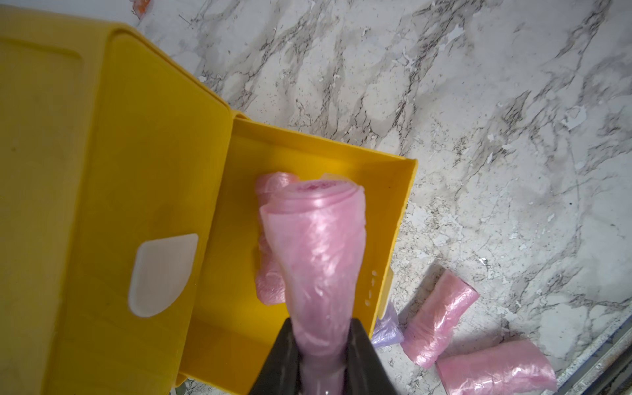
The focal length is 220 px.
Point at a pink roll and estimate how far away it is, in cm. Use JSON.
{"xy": [453, 297], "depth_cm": 23.1}
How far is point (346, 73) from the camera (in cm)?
27.9
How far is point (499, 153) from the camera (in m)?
0.248
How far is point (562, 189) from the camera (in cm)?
23.7
